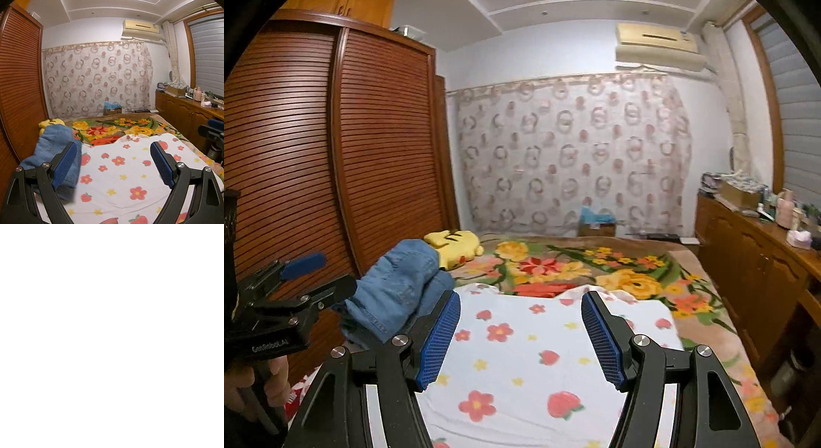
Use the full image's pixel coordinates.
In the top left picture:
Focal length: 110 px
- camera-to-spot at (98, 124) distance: 1.33 meters.
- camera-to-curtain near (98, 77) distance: 2.01 meters.
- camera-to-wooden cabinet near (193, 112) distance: 1.22 meters.
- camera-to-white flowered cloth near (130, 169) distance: 0.35 meters.
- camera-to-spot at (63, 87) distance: 1.94 meters.
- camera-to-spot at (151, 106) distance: 2.31 meters.
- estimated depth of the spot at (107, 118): 1.50 meters.
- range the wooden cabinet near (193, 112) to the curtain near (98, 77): 1.78 meters.
